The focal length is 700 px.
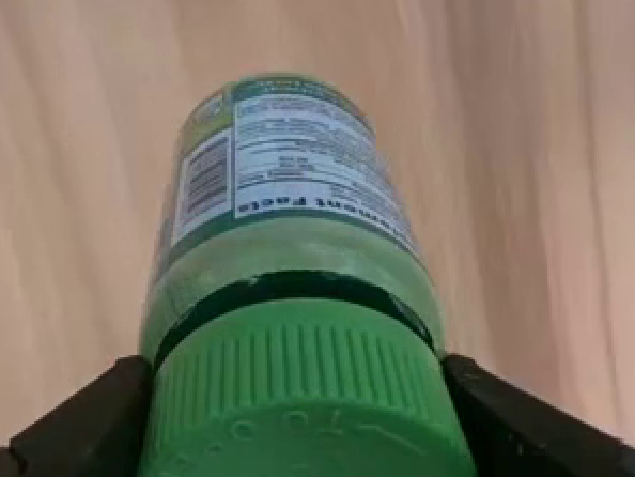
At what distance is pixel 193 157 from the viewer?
13.3cm

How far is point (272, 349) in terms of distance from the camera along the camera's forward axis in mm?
83

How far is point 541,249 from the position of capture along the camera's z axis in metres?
0.304

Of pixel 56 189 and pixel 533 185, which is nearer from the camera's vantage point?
pixel 56 189

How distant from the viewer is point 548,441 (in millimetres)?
78

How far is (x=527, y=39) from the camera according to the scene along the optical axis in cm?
28.6

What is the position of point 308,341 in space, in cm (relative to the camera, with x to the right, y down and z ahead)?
(-0.1, 1.3, 8.4)

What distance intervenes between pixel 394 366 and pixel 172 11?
0.598ft

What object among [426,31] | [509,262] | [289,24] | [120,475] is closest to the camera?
[120,475]

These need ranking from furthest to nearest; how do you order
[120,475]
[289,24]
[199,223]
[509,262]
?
[509,262]
[289,24]
[199,223]
[120,475]

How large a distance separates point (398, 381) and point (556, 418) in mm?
19

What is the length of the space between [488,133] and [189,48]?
0.421 ft

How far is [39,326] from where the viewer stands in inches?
9.86

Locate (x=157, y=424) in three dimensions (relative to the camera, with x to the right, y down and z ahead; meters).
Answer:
(-0.020, 0.023, 0.084)

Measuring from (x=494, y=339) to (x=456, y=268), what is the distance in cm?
3.7

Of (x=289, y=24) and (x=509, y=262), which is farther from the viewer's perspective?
(x=509, y=262)

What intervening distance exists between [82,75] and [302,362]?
0.185 meters

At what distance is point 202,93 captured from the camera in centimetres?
23.7

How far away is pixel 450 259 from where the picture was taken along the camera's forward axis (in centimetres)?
30.2

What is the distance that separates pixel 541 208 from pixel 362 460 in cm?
23.8

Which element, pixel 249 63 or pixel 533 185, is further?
pixel 533 185

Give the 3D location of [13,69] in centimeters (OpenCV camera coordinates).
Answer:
(-10.5, -5.9, 23.1)

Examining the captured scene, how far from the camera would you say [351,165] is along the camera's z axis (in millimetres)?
123
